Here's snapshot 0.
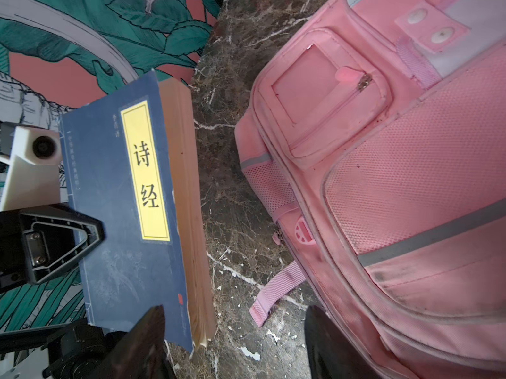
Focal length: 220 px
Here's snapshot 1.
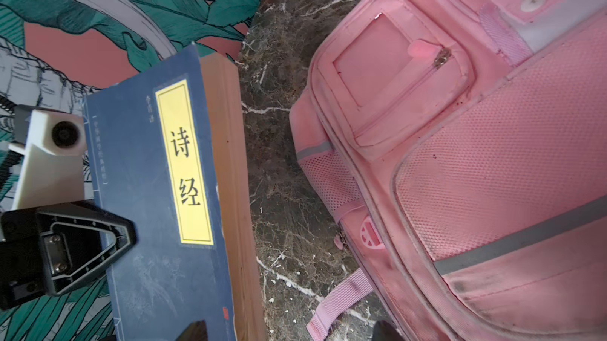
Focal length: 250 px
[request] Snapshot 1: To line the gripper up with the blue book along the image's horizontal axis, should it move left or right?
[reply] left
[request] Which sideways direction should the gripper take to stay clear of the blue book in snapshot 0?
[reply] right
